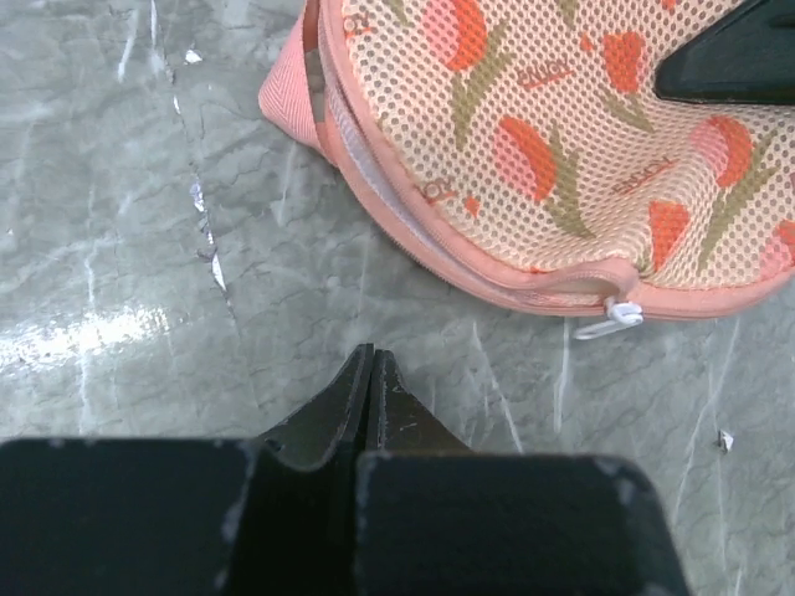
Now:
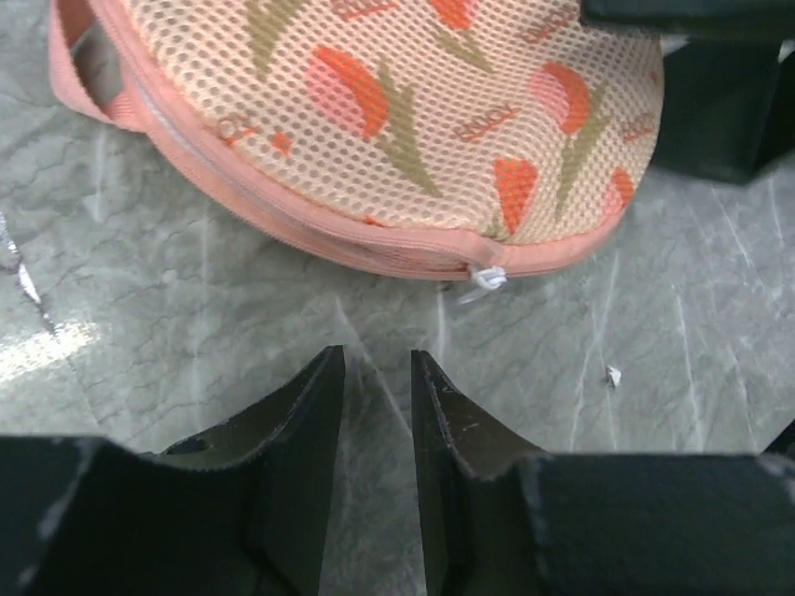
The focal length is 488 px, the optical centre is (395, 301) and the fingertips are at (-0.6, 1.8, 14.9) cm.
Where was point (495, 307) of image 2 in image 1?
[616, 353]
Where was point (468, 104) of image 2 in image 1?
[628, 163]
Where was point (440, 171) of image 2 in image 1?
[597, 222]
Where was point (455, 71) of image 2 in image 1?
[617, 134]
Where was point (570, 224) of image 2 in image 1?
[717, 274]
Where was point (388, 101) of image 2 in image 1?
[556, 166]
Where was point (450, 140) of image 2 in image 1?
[608, 197]
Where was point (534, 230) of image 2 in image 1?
[675, 274]
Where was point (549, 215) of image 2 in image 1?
[692, 262]
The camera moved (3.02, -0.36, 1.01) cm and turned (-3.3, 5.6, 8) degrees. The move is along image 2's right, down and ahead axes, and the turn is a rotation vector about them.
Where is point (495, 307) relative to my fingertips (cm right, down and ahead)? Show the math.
Same point in image 1: (616, 353)
Lens distortion: small
With the camera's turn undone = (616, 353) rotated by (3.3, -5.6, -8) degrees = (563, 297)
Shift in x = 563 - 495 = 68 px
Pixels from centre = 563 - 395 = 168 px
Depth = (focal length * move right - pixels from centre * move ahead) / shift = (488 * 3.02 - 168 * 1.01) / 68 = (1473.76 - 169.68) / 68 = 1304.08 / 68 = 19.2 cm
Right of the camera = (x - centre x) * depth / focal length = (495 - 395) * 19.2 / 488 = 3.9 cm
Down from the camera = (y - centre y) * depth / focal length = (307 - 301) * 19.2 / 488 = 0.2 cm
Offset = (right, down, depth) - fingertips = (3.9, 0.2, 19.2) - (-0.6, 1.8, 14.9) = (4.5, -1.6, 4.3) cm
If I closed now, would that point be between the fingertips? no
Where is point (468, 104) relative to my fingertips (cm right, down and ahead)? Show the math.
Same point in image 1: (628, 163)
Lens distortion: small
With the camera's turn undone = (628, 163) rotated by (3.3, -5.6, -8) degrees = (553, 111)
Shift in x = 553 - 468 = 85 px
Pixels from centre = 553 - 395 = 158 px
Depth = (focal length * move right - pixels from centre * move ahead) / shift = (488 * 3.02 - 158 * 1.01) / 85 = (1473.76 - 159.58) / 85 = 1314.18 / 85 = 15.5 cm
Right of the camera = (x - centre x) * depth / focal length = (468 - 395) * 15.5 / 488 = 2.3 cm
Down from the camera = (y - centre y) * depth / focal length = (104 - 301) * 15.5 / 488 = -6.3 cm
Offset = (right, down, depth) - fingertips = (2.3, -6.3, 15.5) - (-0.6, 1.8, 14.9) = (2.9, -8.1, 0.6) cm
If I closed now, would that point be between the fingertips? no
